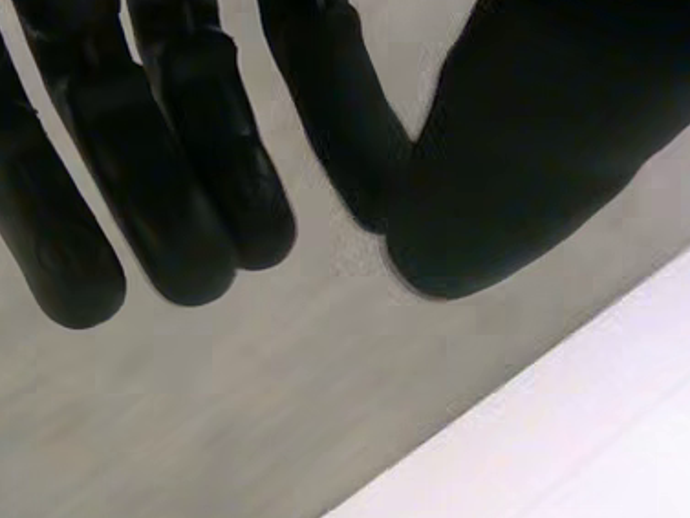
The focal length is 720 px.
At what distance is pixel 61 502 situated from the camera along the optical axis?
492 millimetres

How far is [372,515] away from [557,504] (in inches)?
6.03

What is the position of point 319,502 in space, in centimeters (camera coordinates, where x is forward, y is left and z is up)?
(55.9, 2.0, -19.3)

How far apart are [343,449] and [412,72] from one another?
318 mm

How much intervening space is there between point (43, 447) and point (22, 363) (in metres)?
0.063

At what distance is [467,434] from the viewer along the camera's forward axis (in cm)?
55.6

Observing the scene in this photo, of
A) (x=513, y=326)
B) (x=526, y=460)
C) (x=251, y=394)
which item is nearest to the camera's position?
(x=526, y=460)

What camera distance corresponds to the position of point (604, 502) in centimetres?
38.2

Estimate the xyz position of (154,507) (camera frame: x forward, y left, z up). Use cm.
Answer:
(51.5, 14.2, -18.6)

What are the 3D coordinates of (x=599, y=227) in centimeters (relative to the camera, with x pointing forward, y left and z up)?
(67.5, -22.7, 2.7)

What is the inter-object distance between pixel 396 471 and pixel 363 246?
182mm

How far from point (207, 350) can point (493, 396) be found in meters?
0.240

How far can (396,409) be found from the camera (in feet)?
1.938

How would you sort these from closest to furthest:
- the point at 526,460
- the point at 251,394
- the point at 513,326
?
1. the point at 526,460
2. the point at 251,394
3. the point at 513,326

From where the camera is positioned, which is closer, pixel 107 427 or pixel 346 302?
pixel 107 427

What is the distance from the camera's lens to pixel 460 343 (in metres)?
0.616

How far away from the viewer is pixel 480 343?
623 millimetres

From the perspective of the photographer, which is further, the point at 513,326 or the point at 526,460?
the point at 513,326

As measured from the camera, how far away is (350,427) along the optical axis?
575 millimetres

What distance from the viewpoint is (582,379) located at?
54.1cm

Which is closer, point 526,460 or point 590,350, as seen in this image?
point 526,460

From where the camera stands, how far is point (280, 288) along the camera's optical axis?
1.853ft

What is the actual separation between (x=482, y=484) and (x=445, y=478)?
0.040 meters
